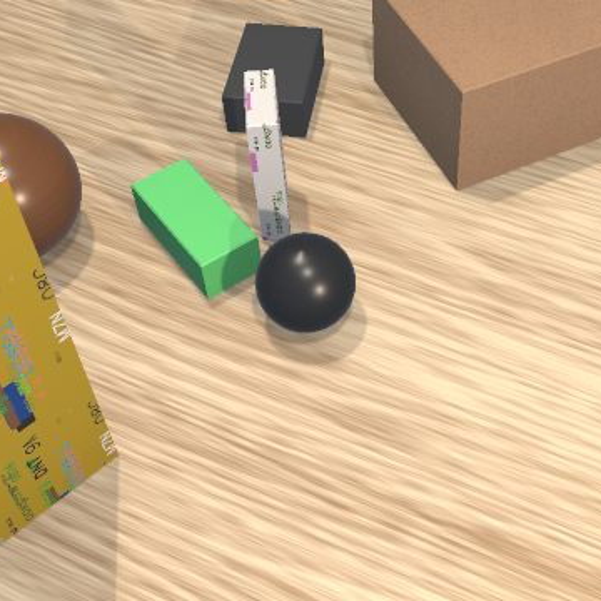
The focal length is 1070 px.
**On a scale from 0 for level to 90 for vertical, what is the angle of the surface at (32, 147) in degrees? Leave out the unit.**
37

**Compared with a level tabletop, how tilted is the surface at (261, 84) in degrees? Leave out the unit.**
0

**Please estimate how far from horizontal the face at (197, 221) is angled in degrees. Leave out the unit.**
0

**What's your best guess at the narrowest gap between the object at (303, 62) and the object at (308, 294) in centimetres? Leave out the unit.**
9.0

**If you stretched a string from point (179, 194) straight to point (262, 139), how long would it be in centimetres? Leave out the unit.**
5.9

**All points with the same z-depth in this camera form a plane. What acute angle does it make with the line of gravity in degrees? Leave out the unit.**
51

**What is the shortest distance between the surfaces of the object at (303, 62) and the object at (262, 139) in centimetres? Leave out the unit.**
3.3

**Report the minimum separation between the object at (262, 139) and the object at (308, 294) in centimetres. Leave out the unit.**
2.4

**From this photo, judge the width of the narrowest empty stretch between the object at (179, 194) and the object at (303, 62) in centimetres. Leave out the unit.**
4.4

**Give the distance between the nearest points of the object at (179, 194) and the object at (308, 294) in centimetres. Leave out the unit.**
1.2

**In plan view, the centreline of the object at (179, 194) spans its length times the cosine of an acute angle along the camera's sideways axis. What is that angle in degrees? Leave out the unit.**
56

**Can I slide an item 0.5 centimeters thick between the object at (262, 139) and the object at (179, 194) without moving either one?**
Yes.

